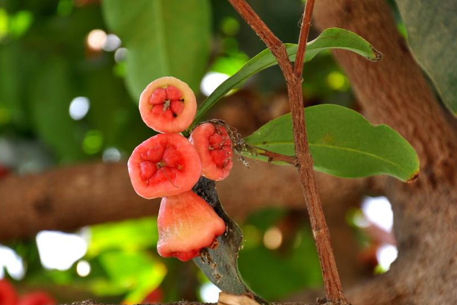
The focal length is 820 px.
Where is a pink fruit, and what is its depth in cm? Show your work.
Location: (164, 166)
Opposite edges: (130, 176), (199, 156)
Apparent span = sqrt((199 - 130)^2 + (176 - 156)^2) = 72 px
True span: about 4.4 cm
Distance from the camera = focal length * true span / apparent span = 820 * 4.4 / 72 = 50.1 cm
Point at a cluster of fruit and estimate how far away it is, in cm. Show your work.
Location: (180, 167)
Opposite edges: (168, 76), (189, 259)
Apparent span = sqrt((189 - 168)^2 + (259 - 76)^2) = 184 px
True span: about 11.3 cm
Distance from the camera = focal length * true span / apparent span = 820 * 11.3 / 184 = 50.4 cm
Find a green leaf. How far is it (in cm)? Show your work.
Location: (292, 50)
Opposite edges: (199, 107), (359, 36)
Apparent span = sqrt((359 - 199)^2 + (107 - 36)^2) = 175 px
True span: about 11.4 cm
Distance from the camera = focal length * true span / apparent span = 820 * 11.4 / 175 = 53.4 cm
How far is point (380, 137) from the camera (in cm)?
55.0
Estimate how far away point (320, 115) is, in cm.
55.5
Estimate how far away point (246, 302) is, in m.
0.434
